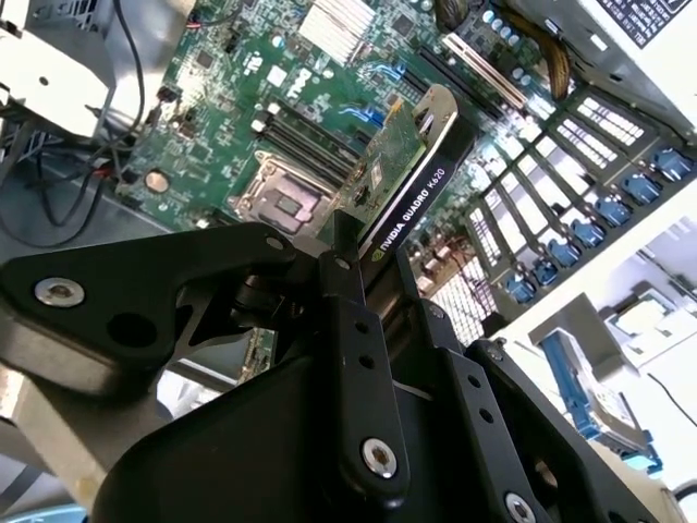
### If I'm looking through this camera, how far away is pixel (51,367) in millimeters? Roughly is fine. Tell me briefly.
Pixel (51,367) has a depth from the camera of 63 mm.

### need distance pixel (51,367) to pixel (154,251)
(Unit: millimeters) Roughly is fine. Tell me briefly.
Pixel (154,251) lies at a distance from pixel (51,367) of about 29 mm.

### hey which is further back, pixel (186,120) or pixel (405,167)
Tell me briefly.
Of pixel (186,120) and pixel (405,167), the one sitting further away is pixel (186,120).

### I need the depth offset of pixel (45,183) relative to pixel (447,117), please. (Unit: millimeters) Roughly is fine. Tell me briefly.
With pixel (447,117) set to zero depth, pixel (45,183) sits at 241 mm.

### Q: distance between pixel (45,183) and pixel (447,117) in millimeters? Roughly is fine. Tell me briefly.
Pixel (447,117) lies at a distance from pixel (45,183) of about 378 mm.

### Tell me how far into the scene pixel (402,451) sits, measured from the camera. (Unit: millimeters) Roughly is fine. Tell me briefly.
Pixel (402,451) appears at a camera distance of 66 mm.

